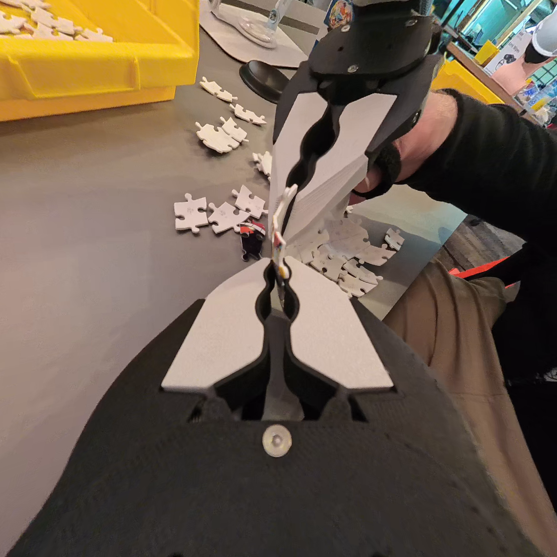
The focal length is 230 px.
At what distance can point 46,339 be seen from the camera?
0.406 feet

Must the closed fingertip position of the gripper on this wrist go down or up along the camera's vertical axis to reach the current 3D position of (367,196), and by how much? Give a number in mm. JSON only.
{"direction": "up", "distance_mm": 53}

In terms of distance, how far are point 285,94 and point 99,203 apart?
152 mm

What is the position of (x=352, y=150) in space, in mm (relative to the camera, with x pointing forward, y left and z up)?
(127, -40, 69)

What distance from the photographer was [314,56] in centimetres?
15.6

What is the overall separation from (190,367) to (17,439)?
0.11m

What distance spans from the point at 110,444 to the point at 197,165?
0.750 ft

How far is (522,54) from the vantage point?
1.36m

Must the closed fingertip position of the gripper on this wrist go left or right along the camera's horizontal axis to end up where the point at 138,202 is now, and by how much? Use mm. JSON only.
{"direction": "left", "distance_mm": 108}

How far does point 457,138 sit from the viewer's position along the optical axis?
203 mm

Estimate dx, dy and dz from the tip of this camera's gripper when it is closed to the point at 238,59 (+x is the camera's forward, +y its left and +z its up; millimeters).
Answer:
(208, 60, 318)

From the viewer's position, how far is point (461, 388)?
27.6 cm

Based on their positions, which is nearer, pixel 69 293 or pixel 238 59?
pixel 69 293

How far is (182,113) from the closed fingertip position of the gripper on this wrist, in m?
0.22

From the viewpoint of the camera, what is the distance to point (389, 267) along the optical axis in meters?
0.27

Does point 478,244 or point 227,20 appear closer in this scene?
point 227,20

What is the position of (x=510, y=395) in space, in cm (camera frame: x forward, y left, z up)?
(25.9, -25.7, -13.0)

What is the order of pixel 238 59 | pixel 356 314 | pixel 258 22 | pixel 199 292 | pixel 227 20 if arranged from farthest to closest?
pixel 258 22, pixel 227 20, pixel 238 59, pixel 199 292, pixel 356 314

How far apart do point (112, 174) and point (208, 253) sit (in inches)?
3.80

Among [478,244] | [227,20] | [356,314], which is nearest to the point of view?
[356,314]

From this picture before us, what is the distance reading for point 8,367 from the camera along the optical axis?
114 mm

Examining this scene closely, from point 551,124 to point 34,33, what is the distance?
2.71m

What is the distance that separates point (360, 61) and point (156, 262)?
0.598ft

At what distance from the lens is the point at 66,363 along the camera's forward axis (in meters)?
0.12

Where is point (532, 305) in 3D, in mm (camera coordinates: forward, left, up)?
(289, -314, -33)

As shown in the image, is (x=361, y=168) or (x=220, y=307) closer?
(x=220, y=307)

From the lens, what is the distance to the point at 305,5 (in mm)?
686
